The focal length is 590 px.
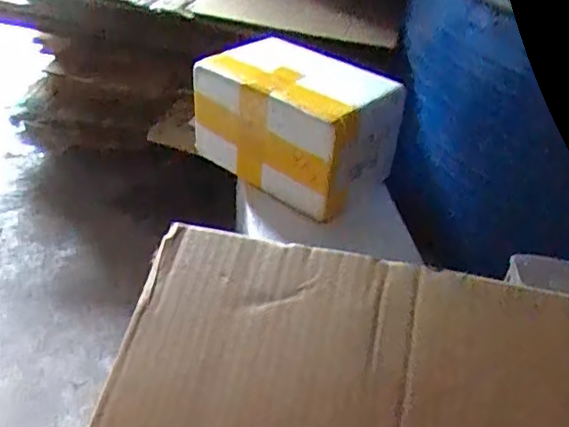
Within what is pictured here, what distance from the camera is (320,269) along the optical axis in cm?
39.6

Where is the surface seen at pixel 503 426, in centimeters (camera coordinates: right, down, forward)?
(12.8, 12.5, 34.7)

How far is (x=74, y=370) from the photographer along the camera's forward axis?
0.864 metres

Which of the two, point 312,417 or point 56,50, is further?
point 56,50

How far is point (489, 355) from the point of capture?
1.193 ft

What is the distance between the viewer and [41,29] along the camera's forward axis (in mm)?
1253

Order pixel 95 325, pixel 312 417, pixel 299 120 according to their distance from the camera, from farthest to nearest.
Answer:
pixel 95 325 > pixel 299 120 > pixel 312 417

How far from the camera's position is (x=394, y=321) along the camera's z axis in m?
0.373

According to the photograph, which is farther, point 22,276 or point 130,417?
point 22,276

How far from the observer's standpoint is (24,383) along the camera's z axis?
0.844 m

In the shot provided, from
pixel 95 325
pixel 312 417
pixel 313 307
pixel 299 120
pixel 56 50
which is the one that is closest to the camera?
pixel 312 417

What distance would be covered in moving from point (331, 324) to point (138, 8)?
0.970 m

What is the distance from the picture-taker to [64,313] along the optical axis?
970mm

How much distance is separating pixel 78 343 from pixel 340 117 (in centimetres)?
52.9

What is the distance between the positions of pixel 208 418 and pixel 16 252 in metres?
0.872

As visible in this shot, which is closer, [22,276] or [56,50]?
[22,276]

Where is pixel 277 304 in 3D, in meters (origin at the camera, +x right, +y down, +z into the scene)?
(-0.004, 0.059, 0.385)

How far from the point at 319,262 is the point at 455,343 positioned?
100 mm

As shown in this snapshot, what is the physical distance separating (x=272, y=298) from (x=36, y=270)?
0.762m

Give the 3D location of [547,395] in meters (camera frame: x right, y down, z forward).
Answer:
(0.158, 0.109, 0.355)

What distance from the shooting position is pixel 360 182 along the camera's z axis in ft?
2.937

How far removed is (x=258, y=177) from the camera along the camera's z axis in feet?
3.096

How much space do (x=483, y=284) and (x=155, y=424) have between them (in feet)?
0.734
